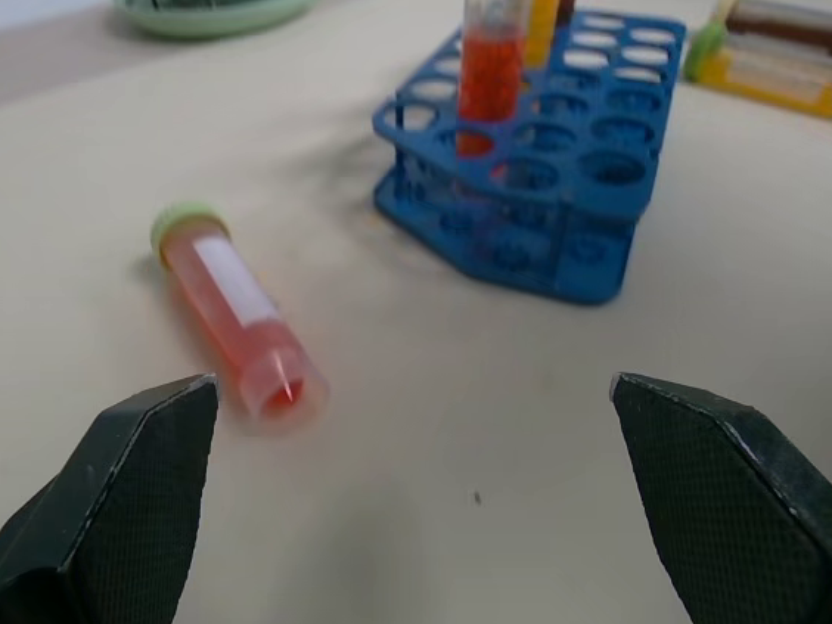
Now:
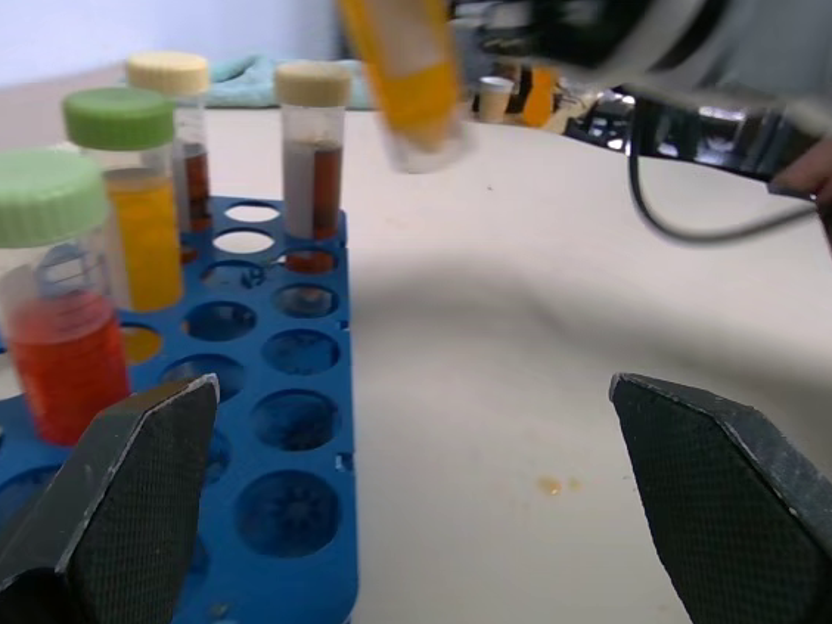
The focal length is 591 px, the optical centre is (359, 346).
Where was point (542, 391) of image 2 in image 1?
out of view
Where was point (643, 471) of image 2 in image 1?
on the gripper
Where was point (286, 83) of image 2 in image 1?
out of view
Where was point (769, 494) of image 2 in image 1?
on the gripper
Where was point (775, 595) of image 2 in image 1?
on the gripper
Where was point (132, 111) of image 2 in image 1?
out of view
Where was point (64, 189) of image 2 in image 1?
out of view
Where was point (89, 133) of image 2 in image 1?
out of view
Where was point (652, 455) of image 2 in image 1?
on the gripper
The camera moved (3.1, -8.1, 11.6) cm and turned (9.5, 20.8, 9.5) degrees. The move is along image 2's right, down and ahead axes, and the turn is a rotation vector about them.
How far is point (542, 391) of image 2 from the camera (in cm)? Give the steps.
In image 1: out of view, so can't triangulate
Estimated depth ≈ 26.2 cm
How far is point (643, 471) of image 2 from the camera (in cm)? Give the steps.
In image 1: it moves with the camera, so can't triangulate
Estimated depth ≈ 9.2 cm
